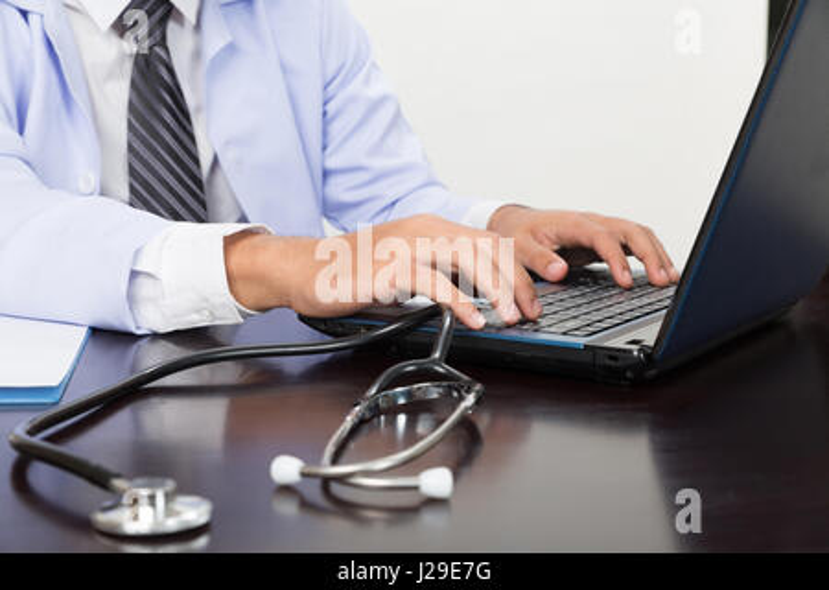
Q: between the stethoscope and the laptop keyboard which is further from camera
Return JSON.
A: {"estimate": "laptop keyboard"}
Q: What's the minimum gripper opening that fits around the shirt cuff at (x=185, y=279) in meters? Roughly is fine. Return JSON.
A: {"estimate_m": 0.07}
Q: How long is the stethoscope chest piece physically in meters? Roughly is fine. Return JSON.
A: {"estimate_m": 0.05}
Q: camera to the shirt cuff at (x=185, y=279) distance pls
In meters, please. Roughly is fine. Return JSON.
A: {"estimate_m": 0.99}
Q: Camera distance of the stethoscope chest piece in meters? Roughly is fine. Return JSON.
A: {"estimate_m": 0.64}
